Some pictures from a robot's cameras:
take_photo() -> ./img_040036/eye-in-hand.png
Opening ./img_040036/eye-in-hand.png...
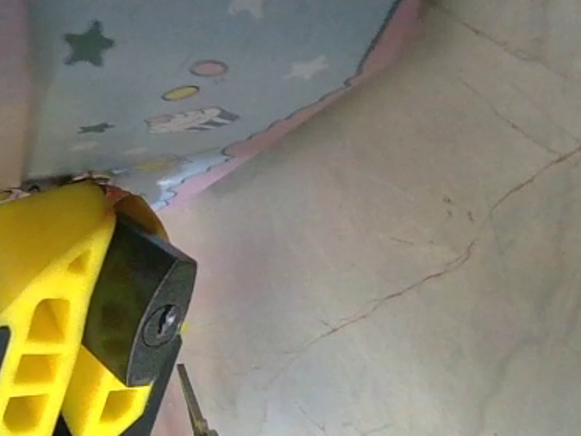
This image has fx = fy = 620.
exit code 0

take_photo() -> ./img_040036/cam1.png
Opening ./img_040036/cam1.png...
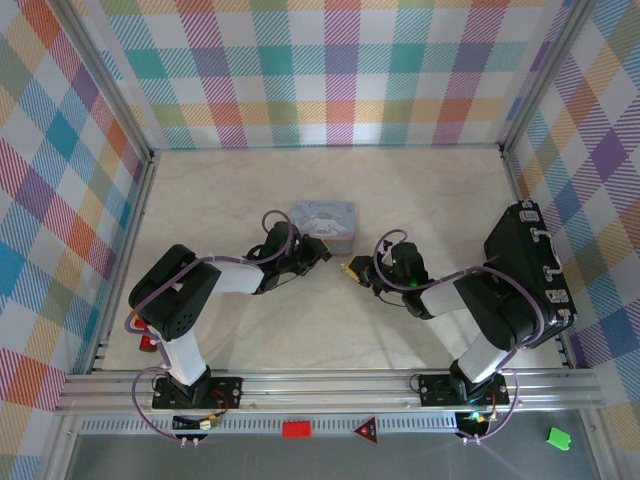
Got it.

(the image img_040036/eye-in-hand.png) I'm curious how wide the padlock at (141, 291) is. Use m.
0.021

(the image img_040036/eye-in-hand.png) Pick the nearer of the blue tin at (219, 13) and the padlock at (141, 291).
blue tin

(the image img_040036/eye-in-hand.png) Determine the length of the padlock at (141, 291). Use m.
0.033

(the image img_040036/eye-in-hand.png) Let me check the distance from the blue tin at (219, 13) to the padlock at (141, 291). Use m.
0.064

